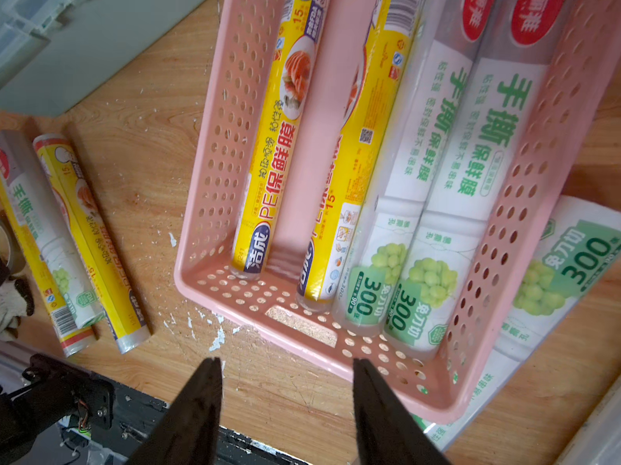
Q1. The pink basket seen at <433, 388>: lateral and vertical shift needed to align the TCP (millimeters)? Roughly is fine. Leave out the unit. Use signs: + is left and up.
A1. [-108, -107]

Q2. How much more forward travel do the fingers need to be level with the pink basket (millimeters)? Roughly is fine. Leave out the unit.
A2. 68

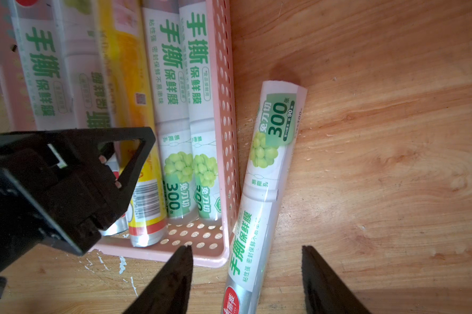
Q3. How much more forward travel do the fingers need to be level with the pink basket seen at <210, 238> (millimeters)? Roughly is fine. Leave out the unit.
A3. 80

